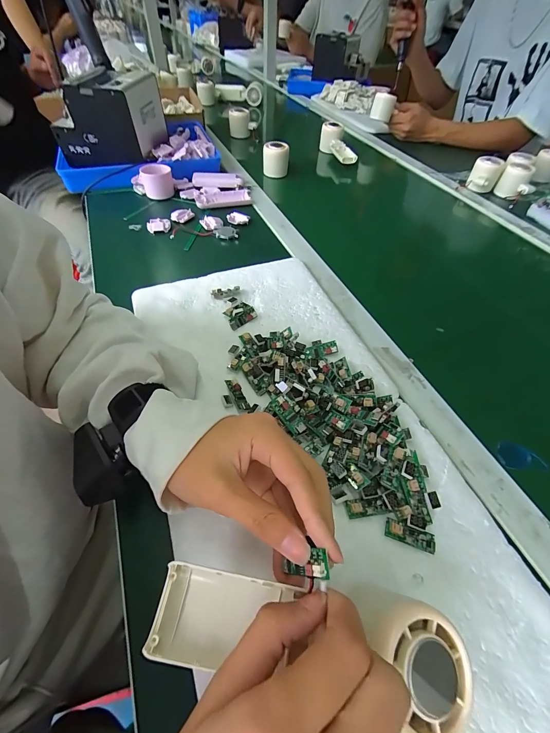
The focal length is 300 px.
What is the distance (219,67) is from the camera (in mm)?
1462

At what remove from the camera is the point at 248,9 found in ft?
4.532

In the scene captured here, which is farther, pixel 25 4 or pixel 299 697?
pixel 25 4

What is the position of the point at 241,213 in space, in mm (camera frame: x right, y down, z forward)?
(-60, -278, 551)

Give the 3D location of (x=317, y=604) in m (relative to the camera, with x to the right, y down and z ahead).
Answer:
(0.022, 0.120, 0.153)

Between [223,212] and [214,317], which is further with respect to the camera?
[223,212]

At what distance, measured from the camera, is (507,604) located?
21.9cm

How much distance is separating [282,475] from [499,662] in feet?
0.632

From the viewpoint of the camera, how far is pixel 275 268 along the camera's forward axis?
45.4cm

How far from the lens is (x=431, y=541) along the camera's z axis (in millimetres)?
236

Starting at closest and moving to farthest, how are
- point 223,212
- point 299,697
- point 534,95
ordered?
point 299,697, point 223,212, point 534,95

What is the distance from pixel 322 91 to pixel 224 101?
34.4cm

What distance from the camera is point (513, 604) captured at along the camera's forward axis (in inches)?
8.63

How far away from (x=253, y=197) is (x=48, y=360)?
0.495m

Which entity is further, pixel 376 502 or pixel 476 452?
pixel 476 452

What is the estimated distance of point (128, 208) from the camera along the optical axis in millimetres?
587

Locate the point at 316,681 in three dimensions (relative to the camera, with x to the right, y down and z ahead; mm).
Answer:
(16, 121, 116)

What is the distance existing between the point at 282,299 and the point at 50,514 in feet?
1.073

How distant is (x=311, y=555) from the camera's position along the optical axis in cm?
17.4

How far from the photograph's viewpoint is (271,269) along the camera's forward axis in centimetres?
45.1

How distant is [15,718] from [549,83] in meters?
1.387

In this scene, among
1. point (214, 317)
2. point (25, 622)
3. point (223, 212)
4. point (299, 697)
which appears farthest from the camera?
point (223, 212)

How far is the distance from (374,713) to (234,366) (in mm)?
264
